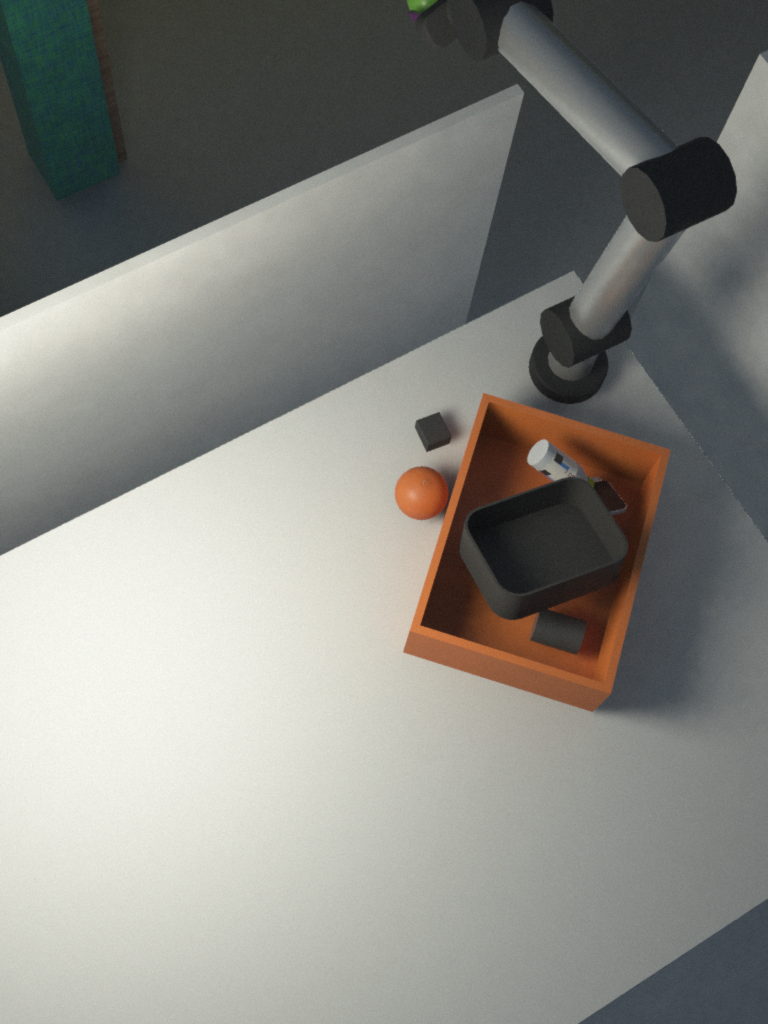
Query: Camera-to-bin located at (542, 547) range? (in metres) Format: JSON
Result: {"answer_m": 2.00}
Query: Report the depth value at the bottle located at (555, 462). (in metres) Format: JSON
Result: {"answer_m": 2.02}
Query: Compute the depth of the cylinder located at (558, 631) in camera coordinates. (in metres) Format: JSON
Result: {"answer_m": 2.00}
